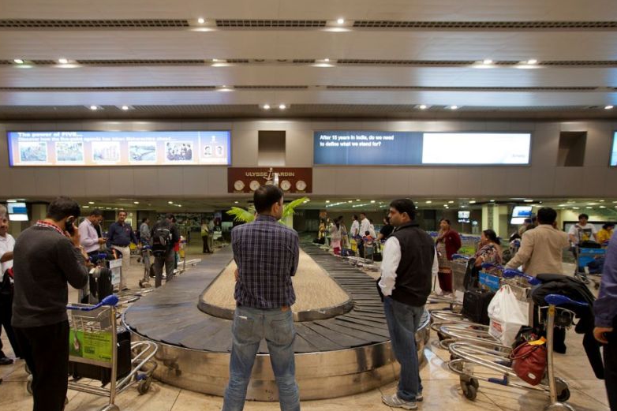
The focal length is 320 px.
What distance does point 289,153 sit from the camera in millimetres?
13339

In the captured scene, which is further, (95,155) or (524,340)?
(95,155)

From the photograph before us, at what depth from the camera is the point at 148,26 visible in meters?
6.23

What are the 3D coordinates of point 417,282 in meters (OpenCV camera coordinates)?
(0.88, 0.64, 2.72)

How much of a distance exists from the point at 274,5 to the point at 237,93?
4.85 meters

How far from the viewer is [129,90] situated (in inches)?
382

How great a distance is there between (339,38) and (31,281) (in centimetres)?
701

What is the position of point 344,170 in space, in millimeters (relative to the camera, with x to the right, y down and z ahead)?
(1379, -1401, 13480)

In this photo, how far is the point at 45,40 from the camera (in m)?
6.40

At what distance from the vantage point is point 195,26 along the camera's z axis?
637cm

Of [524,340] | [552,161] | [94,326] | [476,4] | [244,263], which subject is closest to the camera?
[244,263]

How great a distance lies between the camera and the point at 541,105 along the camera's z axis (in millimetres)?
12524

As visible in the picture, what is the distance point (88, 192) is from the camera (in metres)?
12.3

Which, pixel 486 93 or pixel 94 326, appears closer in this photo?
pixel 94 326

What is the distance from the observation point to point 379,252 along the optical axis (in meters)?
13.6

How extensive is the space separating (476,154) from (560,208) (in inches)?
495

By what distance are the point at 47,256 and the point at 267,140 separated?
41.0 ft

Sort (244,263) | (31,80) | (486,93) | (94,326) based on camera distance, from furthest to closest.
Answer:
(486,93)
(31,80)
(94,326)
(244,263)

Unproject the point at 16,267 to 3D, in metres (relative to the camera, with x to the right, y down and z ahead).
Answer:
(-1.92, 0.41, 1.91)

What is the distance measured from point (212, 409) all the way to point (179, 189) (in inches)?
447

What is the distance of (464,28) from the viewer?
6941 mm

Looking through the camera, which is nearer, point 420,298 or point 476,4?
point 420,298

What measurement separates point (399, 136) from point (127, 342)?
12866 mm
